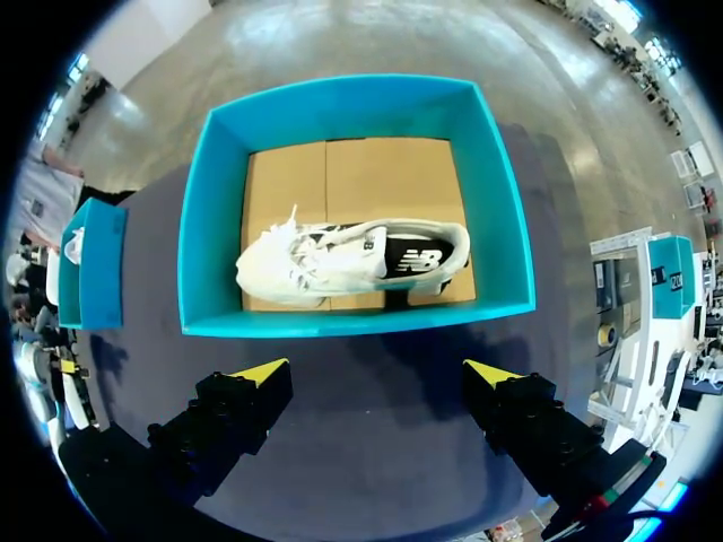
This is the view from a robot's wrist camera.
Let me check the distance from point (373, 80) to the white shoe located at (340, 260).
About 229 mm, straight-line.

Point (219, 166) — depth?
Around 256 mm.

Which of these is closer to the viewer: point (288, 110) or point (336, 181)?
Point (288, 110) is closer to the camera.

